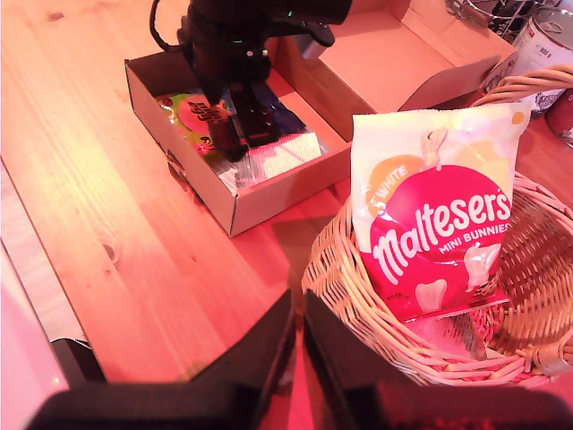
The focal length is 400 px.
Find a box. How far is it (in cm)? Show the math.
Location: (403, 54)
Endpoints: (298, 92), (471, 22)
Size in the image = sqrt((471 - 298)^2 + (92 - 22)^2) = 187 px
Actual size: about 26.5 cm
Distance = focal length * actual size / size in the image = 400 * 26.5 / 187 = 56.7 cm
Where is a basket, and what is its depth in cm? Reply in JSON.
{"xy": [532, 336], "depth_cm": 36.0}
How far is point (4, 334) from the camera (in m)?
0.31
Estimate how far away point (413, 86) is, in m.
0.50
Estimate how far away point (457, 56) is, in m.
0.56
